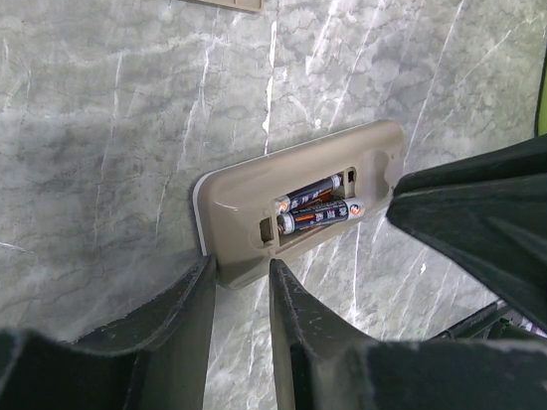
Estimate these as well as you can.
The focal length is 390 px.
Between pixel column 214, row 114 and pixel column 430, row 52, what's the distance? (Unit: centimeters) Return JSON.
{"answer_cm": 16.9}

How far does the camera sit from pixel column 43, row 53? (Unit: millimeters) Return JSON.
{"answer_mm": 112}

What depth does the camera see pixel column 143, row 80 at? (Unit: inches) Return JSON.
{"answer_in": 5.3}

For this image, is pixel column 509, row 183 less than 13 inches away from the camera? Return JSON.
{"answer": true}

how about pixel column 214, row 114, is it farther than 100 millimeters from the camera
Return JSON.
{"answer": true}

